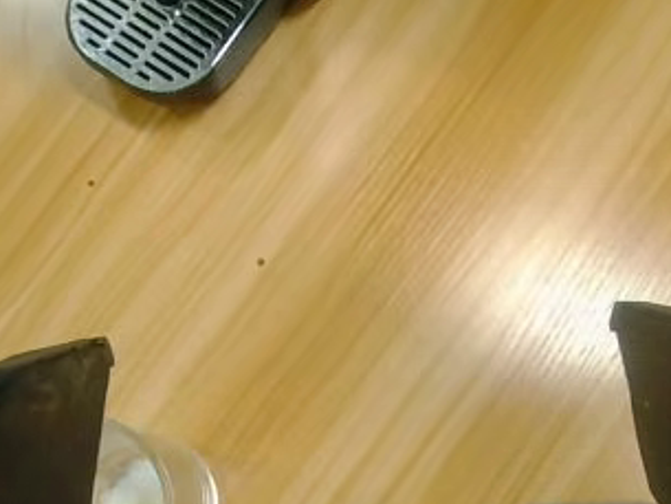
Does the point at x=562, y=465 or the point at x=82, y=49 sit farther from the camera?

The point at x=82, y=49.

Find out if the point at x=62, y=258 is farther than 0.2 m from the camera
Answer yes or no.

Yes.

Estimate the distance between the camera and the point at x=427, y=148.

Approximately 0.348 m.

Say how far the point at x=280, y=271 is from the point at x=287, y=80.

Approximately 0.102 m.

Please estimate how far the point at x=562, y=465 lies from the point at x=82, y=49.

Approximately 0.306 m.

